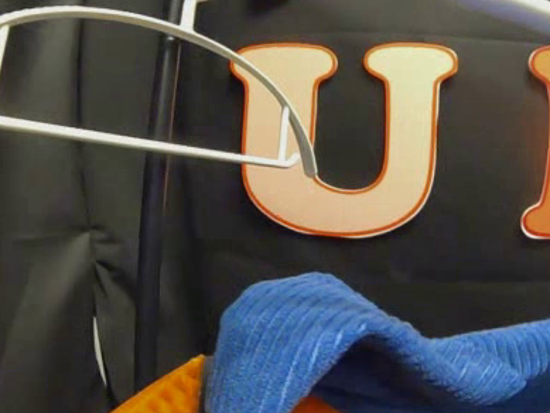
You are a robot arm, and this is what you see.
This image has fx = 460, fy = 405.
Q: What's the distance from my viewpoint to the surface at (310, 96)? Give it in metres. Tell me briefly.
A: Close to 0.622 metres.
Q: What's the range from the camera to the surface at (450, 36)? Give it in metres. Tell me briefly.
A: Estimated at 0.578 metres.
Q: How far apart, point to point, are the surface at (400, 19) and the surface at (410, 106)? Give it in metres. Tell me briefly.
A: Looks like 0.149 metres.
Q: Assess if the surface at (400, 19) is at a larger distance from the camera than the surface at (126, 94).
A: no
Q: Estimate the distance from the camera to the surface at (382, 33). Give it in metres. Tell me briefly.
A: Roughly 0.597 metres from the viewpoint.
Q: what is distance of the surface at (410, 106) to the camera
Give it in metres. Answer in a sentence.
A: It's roughly 0.605 metres from the lens.
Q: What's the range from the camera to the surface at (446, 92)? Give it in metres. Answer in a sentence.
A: I'd say 0.592 metres.
